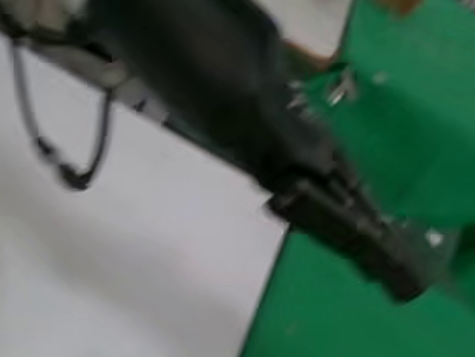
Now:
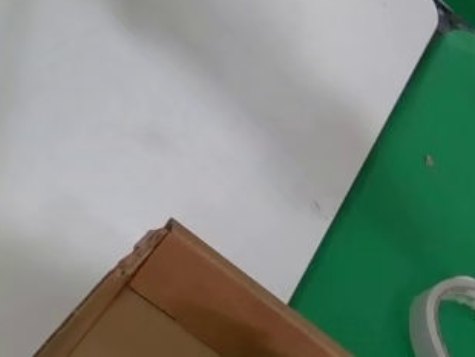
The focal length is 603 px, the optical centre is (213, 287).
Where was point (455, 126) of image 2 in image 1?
[311, 298]
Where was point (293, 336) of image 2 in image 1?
out of view
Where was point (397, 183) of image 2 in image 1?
[271, 351]
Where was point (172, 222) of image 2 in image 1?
out of view
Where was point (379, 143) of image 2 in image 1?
[254, 324]
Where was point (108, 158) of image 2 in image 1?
out of view
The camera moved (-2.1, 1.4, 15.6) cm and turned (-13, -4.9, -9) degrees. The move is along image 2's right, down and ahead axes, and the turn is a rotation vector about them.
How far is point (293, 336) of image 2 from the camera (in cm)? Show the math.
In image 1: out of view, so can't triangulate
Depth by eye: about 24.9 cm
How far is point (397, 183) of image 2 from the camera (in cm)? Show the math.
In image 1: (271, 351)
Lens distortion: small
With the camera's turn undone = (271, 351) rotated by (13, 4.9, 9) degrees = (324, 227)
Parallax in x = 324 - 397 = -73 px
Pixels from centre = 324 - 213 = 111 px
Depth = (focal length * move right - pixels from centre * move ahead) / parallax = (603 * (-2.1) - 111 * 15.6) / (-73) = (-1266.3 - 1731.6) / (-73) = -2997.9 / (-73) = 41.1 cm
